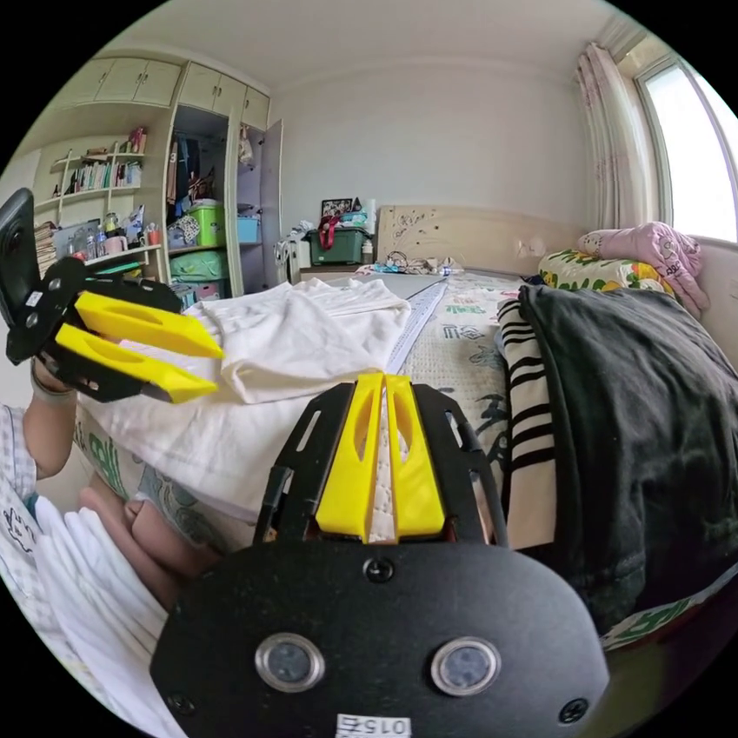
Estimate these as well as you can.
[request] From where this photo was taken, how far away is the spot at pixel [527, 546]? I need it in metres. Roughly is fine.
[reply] 0.1 m
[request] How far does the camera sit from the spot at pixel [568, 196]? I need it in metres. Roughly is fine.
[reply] 1.7 m
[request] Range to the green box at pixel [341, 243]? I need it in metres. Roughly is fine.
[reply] 2.3 m
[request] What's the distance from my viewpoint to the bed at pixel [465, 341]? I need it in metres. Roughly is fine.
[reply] 0.4 m
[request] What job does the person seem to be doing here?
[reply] Folding or sorting clothes
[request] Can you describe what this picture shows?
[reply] A fisheye view of a bedroom shows two black grippers with yellow fingers over a bed with white and black clothes laid on it, with an open wardrobe, bookshelves and a curtained window around the room.
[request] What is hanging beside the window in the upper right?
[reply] It is a light-coloured curtain.
